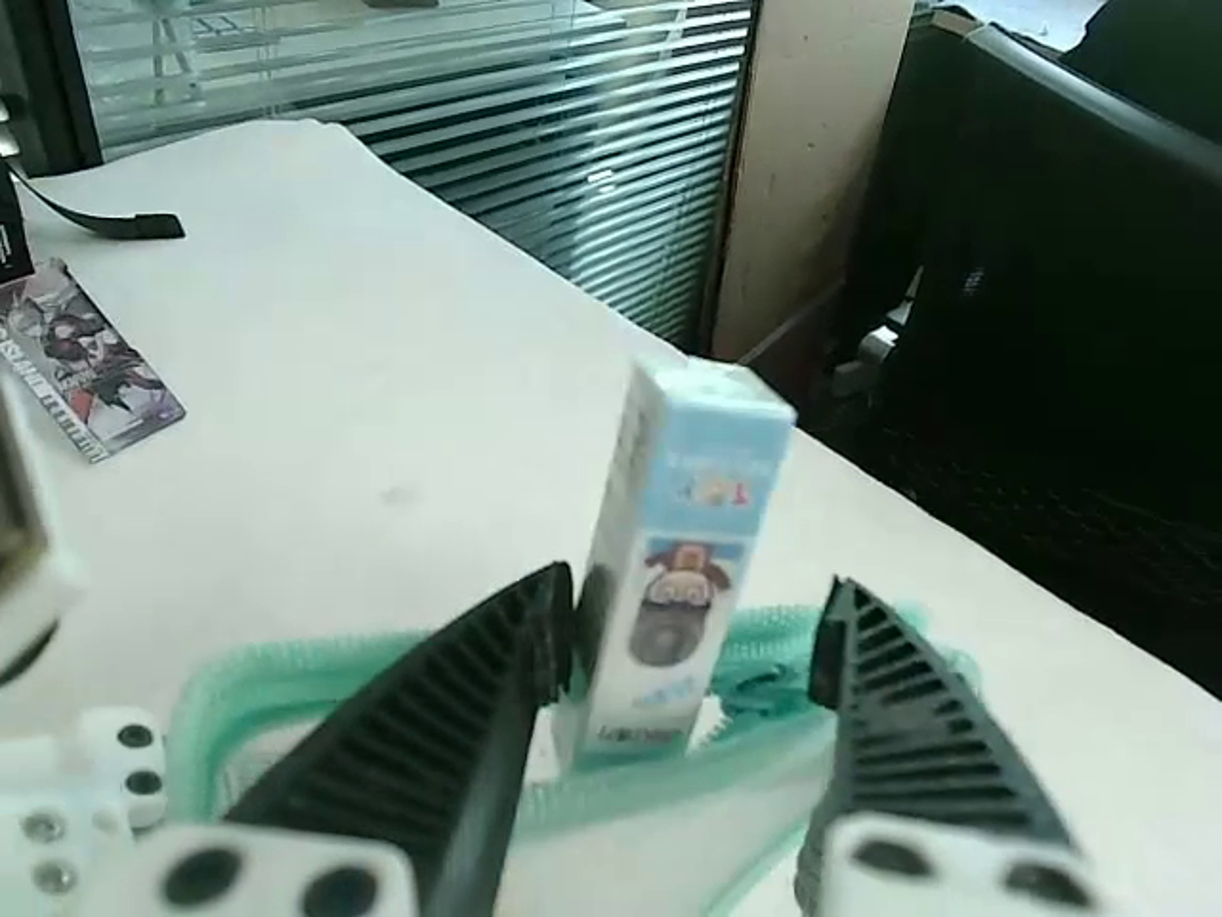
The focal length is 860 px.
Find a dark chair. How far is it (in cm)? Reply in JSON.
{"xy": [1072, 287], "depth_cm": 57.8}
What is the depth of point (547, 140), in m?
0.950
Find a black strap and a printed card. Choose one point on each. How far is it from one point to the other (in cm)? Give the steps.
Black strap: at (104, 224), depth ≈ 50.2 cm
Printed card: at (79, 363), depth ≈ 41.4 cm
Offset in the image plane ≈ 10.0 cm
Depth offset = 50.2 − 41.4 = 8.8 cm
Total distance = √(offset in the image plane² + depth offset²) = √(10.0² + 8.8²) = 13.3 cm
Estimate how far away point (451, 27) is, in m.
0.796
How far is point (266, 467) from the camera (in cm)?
40.6
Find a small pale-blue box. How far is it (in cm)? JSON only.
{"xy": [690, 497], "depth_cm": 11.9}
